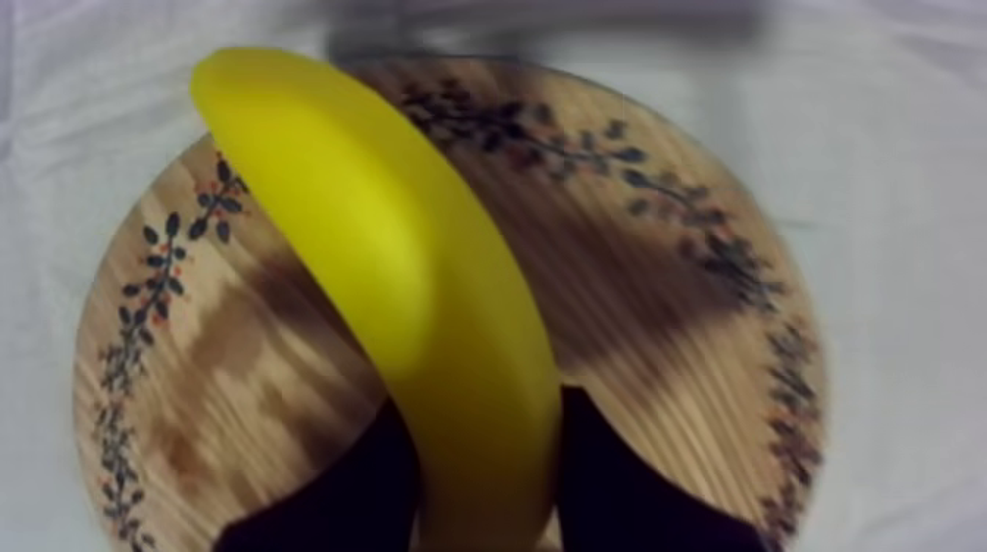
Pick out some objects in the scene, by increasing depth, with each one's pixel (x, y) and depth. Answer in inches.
round wooden plate: [215, 378], 7.2 in
white cloth: [858, 126], 7.2 in

